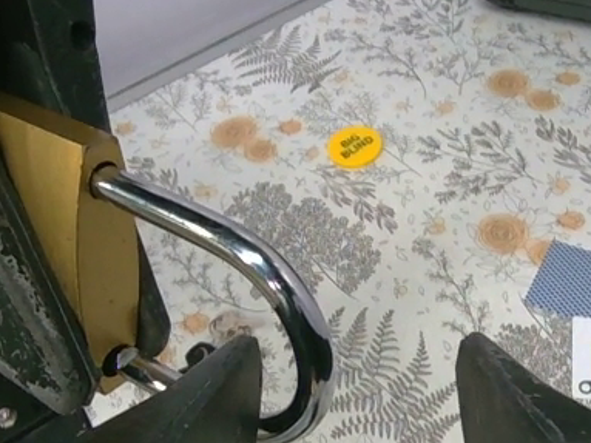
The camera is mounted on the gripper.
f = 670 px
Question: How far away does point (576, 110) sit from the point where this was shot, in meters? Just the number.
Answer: 0.584

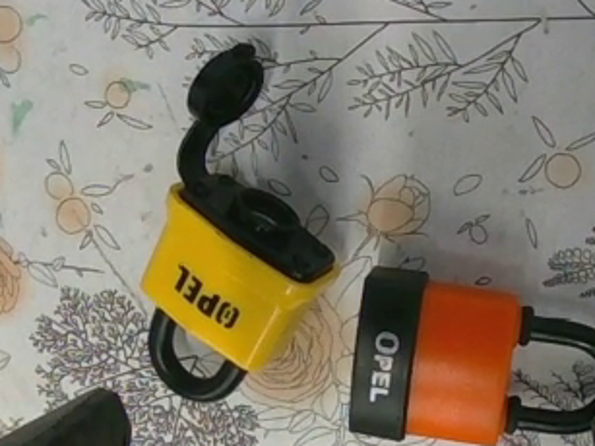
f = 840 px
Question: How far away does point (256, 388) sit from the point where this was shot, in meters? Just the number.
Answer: 0.262

